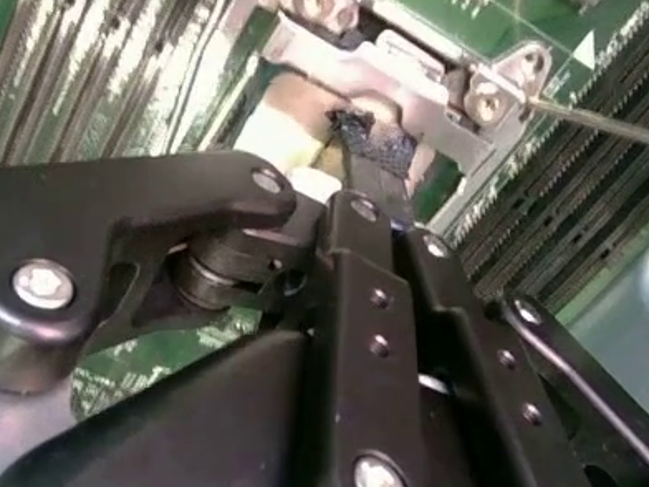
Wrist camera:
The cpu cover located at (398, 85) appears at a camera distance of 5.7 inches.
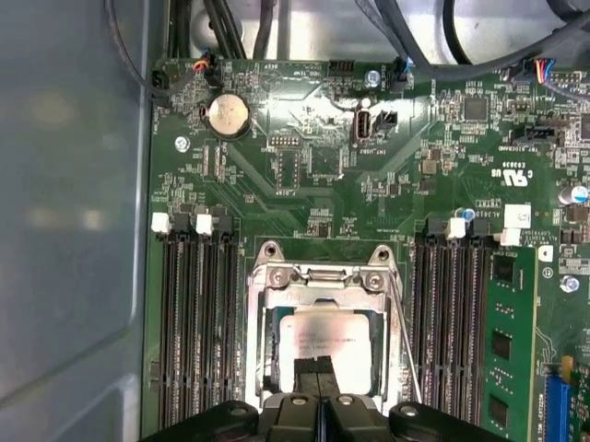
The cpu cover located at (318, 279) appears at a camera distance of 6.9 inches.
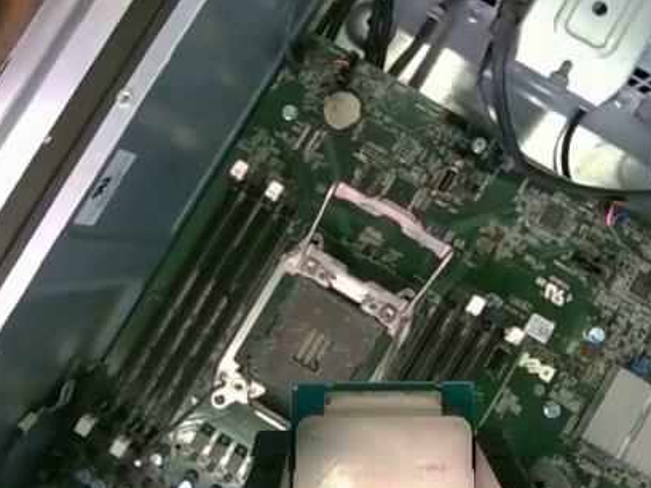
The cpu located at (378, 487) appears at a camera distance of 6.0 inches.
